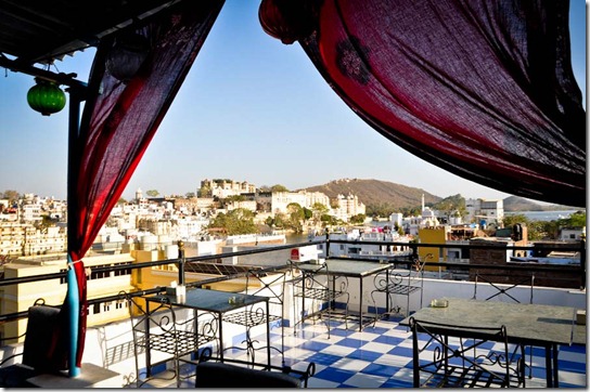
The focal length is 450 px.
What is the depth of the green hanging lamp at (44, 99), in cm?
274.6
